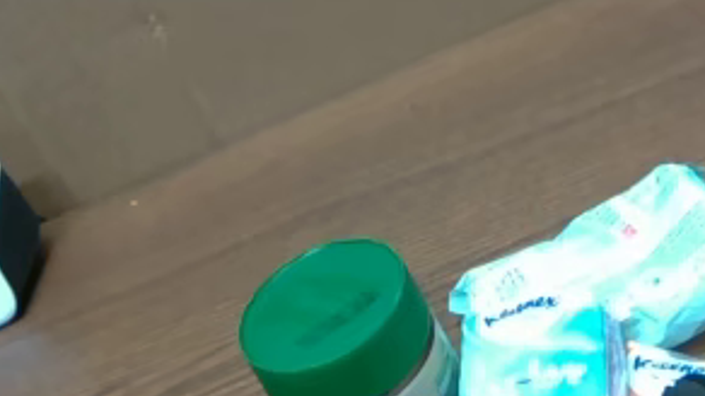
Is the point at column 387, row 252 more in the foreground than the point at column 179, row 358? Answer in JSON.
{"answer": true}
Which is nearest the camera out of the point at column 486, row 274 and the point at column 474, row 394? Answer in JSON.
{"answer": "point at column 474, row 394"}
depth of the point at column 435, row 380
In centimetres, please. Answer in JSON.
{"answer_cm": 27.6}
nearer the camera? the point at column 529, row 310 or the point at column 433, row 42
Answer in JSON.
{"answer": "point at column 529, row 310"}
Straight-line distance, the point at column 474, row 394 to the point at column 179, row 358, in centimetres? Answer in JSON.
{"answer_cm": 22.5}
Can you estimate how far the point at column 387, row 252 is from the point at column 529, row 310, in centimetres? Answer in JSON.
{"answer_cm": 5.3}
